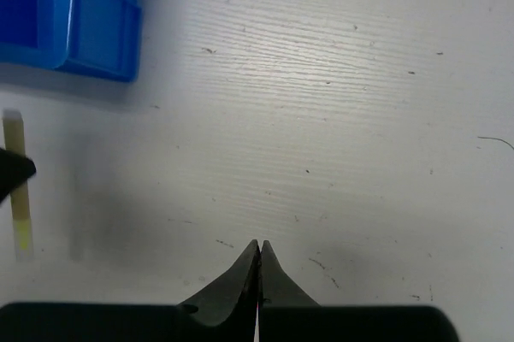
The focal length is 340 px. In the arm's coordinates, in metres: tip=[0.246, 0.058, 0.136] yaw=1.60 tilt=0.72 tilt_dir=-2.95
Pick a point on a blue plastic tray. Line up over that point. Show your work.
Blue plastic tray: pixel (88, 38)
Where the gripper would land: (287, 203)
Gap right in the image ≈ -0.115 m
Gap up in the image ≈ 0.108 m
Image right, in the arm's axes = (cos(yaw), sin(yaw)) = (cos(1.60), sin(1.60)) = (-0.029, 1.000)
Image up, in the arm's axes = (-sin(yaw), cos(yaw)) = (-1.000, -0.029)
Move = gap right * image right + gap up * image up = -0.115 * (-0.029, 1.000) + 0.108 * (-1.000, -0.029) = (-0.105, -0.118) m
New position = tip + move = (0.246, 0.058) + (-0.105, -0.118) = (0.141, -0.060) m
Distance to move = sqrt((-0.105)^2 + (-0.118)^2) = 0.158 m
Lined up already (within 0.02 m)? 0.158 >= 0.02, so no
